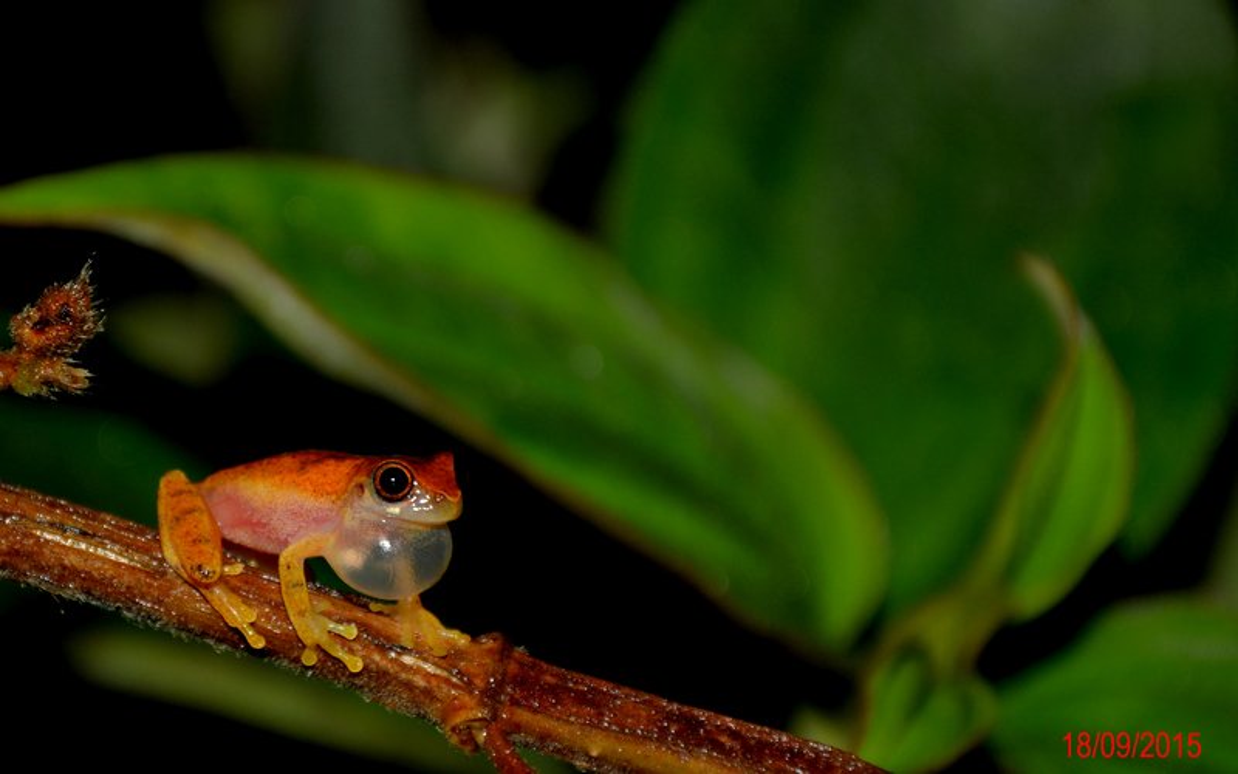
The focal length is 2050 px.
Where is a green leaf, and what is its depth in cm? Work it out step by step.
Location: (1063, 472)
Edges: (1032, 615), (1060, 277)
Apparent size = sqrt((1060 - 1032)**2 + (615 - 277)**2) = 339 px
Actual size ~ 2.8 cm
Distance = focal length * actual size / apparent size = 2050 * 2.8 / 339 = 16.9 cm
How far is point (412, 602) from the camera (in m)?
0.149
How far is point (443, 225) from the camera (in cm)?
18.9
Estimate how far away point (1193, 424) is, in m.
0.210
